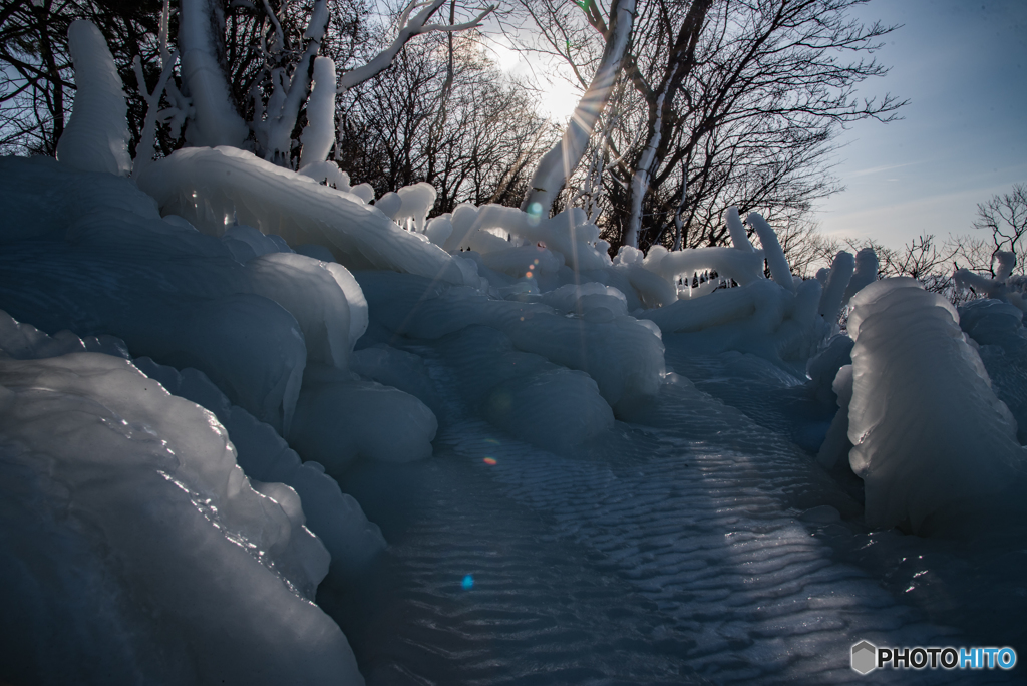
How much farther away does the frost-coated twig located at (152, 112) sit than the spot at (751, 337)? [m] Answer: 0.74
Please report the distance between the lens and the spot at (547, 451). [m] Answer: 1.80
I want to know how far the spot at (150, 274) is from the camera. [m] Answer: 1.71
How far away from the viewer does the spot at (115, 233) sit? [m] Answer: 1.89
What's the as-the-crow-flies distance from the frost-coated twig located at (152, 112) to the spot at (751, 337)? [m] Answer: 3.47
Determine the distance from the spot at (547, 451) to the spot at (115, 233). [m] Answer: 1.32
